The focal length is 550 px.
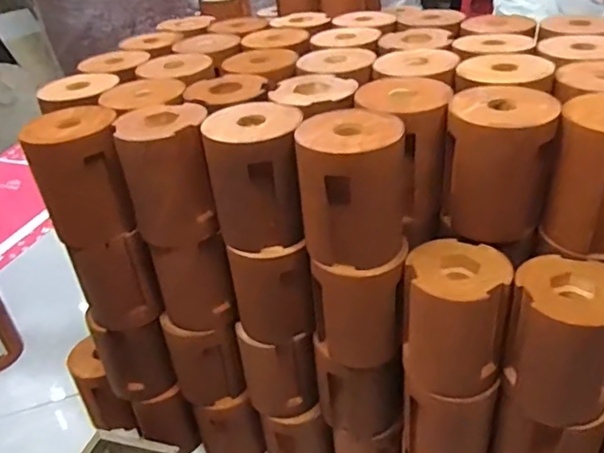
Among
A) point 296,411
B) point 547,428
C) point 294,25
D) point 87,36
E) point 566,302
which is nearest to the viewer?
point 566,302

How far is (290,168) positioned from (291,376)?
0.731 feet

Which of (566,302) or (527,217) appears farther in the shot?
(527,217)

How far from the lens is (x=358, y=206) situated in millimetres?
394

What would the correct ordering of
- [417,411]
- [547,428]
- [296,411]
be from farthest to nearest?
[296,411], [417,411], [547,428]

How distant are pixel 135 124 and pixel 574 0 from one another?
3.429ft

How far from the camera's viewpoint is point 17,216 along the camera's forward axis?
1.244 metres

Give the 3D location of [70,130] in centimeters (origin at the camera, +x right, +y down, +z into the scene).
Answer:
(-18.7, -7.8, 44.4)

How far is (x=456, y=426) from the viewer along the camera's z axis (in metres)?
0.455

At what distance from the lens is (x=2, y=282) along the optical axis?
1004 mm

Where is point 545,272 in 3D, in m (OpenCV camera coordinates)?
(0.178, 0.033, 0.401)

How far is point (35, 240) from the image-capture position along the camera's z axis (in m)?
1.062

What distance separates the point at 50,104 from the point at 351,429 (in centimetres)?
41.9

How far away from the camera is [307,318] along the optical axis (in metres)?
0.498

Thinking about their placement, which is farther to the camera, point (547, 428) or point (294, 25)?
point (294, 25)

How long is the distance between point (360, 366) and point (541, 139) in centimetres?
23.1

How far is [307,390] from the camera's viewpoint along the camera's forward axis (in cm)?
54.9

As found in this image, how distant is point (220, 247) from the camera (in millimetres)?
487

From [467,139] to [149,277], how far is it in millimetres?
307

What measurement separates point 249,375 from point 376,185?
270 millimetres

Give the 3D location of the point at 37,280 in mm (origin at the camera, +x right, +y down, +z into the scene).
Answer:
(-514, 104, 1065)

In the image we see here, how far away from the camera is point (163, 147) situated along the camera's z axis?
425 mm
